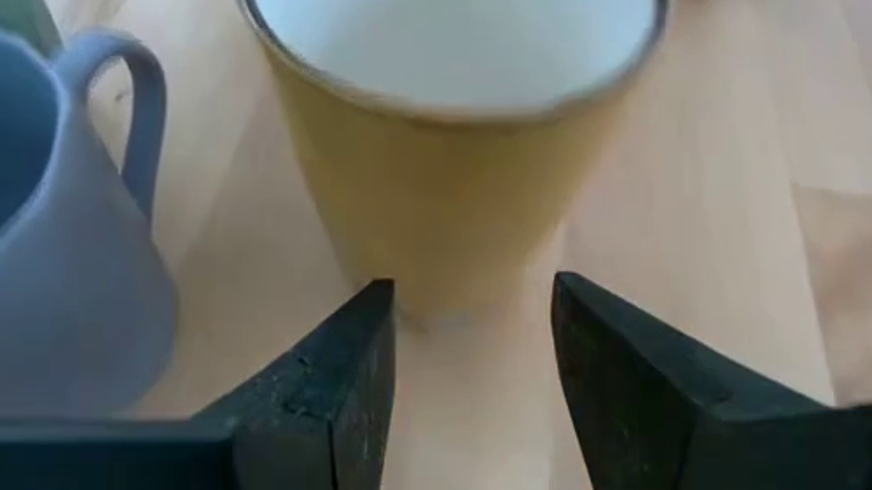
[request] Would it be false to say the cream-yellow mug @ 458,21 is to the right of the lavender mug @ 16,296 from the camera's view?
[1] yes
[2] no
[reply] 2
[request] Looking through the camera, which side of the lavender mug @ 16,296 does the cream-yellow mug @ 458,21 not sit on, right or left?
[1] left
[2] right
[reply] 1
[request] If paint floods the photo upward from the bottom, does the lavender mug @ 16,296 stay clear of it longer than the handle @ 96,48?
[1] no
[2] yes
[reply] 1
